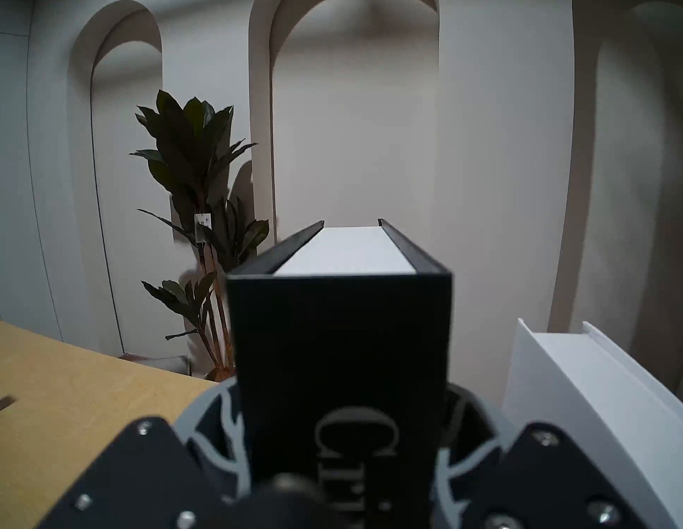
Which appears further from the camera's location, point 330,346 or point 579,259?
point 579,259

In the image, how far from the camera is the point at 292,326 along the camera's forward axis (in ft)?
0.225

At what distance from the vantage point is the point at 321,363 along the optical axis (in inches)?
2.75

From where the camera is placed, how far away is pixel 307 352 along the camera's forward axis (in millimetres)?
69

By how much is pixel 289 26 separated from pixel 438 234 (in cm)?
119.7

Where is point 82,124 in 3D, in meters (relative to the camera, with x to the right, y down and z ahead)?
(-1.597, -0.867, 1.893)

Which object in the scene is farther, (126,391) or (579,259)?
(579,259)

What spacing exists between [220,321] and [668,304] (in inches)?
84.20

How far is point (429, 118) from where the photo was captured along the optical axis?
1444 millimetres

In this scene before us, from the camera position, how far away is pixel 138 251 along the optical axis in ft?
6.749

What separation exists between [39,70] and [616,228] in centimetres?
328.2

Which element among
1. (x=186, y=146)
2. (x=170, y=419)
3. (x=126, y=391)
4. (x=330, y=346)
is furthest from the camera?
(x=186, y=146)

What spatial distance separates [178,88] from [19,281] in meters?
1.664

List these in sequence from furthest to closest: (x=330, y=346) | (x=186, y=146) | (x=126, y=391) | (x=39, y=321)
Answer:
(x=39, y=321) > (x=186, y=146) > (x=126, y=391) > (x=330, y=346)

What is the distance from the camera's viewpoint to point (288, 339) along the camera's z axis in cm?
6.9

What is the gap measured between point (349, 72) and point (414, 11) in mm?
381

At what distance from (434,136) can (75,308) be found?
2.437 m

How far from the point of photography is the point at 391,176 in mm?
1547

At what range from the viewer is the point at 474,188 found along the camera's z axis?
1.281 m

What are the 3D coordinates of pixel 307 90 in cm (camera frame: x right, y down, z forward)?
(-16.2, -81.6, 157.0)

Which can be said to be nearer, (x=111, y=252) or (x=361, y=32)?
(x=361, y=32)

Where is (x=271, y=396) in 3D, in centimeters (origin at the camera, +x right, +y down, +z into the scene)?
(-1.5, 2.8, 7.1)

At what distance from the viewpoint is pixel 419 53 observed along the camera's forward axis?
4.577 ft
